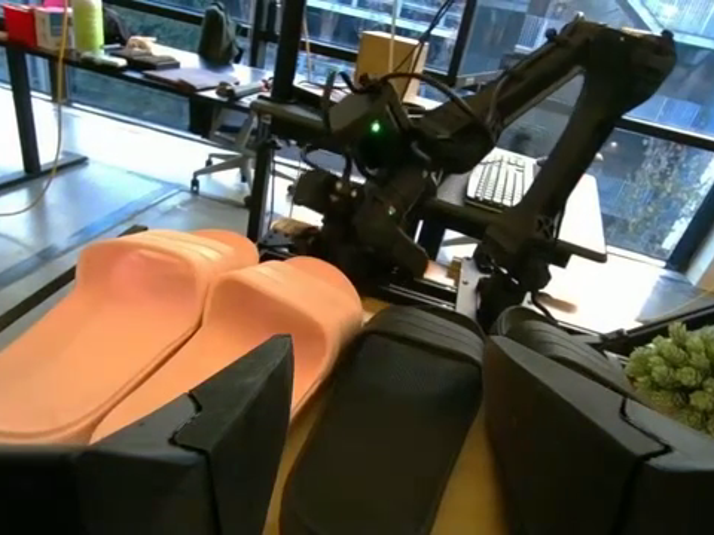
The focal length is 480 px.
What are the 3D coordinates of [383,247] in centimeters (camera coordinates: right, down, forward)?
(2.5, -2.0, 47.8)

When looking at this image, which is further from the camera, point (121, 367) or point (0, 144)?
point (0, 144)

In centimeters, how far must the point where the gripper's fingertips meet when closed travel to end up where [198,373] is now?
20.9

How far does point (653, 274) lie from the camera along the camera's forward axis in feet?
10.747

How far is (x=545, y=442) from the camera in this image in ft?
0.259

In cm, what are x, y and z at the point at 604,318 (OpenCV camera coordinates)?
(39.3, 8.2, 76.9)

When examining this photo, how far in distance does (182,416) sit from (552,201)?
0.636 meters

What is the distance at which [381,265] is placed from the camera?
19.34 inches

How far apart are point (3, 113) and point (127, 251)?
412.4 centimetres

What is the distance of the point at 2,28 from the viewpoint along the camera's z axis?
2.046 m

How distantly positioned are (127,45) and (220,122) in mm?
560

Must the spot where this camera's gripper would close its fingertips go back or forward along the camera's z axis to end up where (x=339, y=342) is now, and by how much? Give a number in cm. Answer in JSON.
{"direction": "forward", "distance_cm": 20.3}

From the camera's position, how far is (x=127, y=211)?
262.9cm

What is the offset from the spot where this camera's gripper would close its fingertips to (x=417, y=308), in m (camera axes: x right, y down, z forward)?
(0.038, 0.011, 0.257)

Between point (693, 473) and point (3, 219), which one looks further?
point (3, 219)

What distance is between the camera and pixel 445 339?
309 mm

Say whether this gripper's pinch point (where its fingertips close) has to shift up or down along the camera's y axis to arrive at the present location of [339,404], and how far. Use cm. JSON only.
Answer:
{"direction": "down", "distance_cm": 6.2}

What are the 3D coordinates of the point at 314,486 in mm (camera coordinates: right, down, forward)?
(-21, 106, 230)

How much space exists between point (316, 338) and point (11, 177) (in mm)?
3069

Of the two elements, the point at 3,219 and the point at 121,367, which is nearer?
the point at 121,367

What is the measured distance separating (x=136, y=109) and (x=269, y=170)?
76.59 inches

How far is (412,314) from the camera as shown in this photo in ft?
1.123

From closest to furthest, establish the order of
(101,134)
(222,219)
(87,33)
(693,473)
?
(693,473), (87,33), (222,219), (101,134)

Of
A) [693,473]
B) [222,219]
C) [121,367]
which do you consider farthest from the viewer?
[222,219]

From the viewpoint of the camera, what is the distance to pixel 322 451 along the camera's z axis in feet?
0.829

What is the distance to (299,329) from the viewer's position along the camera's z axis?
306 mm

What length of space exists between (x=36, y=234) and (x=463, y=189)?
2.160 m
